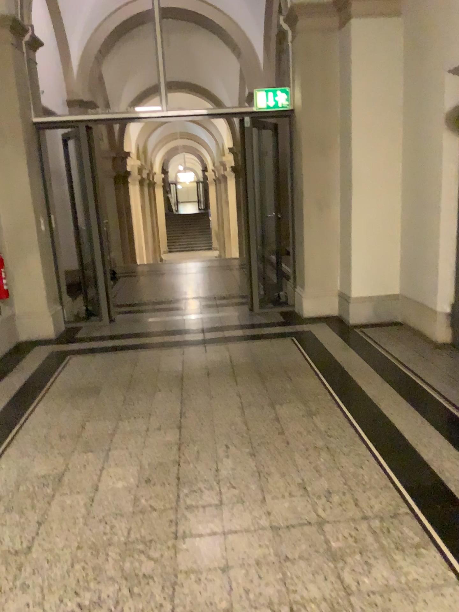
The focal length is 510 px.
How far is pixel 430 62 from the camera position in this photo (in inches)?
160

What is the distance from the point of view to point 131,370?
4.14 metres

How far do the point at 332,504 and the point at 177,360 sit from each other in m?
2.31

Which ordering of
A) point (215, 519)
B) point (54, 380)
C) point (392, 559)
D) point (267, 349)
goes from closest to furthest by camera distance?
point (392, 559), point (215, 519), point (54, 380), point (267, 349)

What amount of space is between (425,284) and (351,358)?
100 centimetres

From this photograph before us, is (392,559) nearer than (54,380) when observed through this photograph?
Yes

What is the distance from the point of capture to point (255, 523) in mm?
2160

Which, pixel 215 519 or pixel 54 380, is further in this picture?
pixel 54 380

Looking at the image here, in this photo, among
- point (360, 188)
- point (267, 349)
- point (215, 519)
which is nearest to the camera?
point (215, 519)

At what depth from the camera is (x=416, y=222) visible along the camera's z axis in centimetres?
448

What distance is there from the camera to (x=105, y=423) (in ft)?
10.5

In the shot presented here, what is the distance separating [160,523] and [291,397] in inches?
58.4

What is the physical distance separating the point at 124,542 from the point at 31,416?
1596mm

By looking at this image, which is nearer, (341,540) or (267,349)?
(341,540)

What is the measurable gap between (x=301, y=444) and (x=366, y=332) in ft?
7.32

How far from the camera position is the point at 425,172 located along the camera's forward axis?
4250 millimetres

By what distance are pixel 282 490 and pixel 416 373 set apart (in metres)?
1.77

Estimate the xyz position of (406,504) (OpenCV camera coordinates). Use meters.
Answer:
(0.77, 0.88, 2.22)

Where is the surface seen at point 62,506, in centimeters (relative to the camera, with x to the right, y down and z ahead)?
(-78, 94, 235)

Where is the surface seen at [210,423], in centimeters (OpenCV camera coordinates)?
(-12, 73, 312)

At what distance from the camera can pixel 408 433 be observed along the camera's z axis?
2832 mm

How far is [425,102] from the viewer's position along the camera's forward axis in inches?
164

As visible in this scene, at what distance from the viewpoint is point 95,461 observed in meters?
2.73
